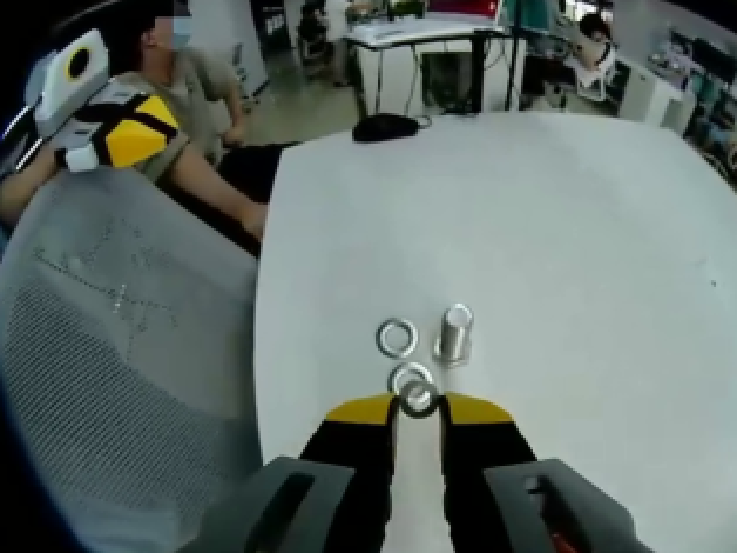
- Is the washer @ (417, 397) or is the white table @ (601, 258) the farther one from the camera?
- the white table
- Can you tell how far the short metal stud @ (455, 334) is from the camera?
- 16.6 cm
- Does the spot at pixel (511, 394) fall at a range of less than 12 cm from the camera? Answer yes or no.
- no
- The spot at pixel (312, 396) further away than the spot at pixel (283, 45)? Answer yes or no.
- no
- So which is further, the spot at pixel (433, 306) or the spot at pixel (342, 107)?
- the spot at pixel (342, 107)
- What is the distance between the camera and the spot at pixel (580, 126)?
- 40.2 cm
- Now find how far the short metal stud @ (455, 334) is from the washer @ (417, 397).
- 5.4 cm
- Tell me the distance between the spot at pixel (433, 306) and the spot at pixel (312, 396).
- 13.0 cm
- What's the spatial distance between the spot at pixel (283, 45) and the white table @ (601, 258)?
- 512.7 cm
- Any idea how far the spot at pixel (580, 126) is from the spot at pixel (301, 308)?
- 62.9 cm
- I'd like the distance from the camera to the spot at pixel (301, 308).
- 26.6 cm
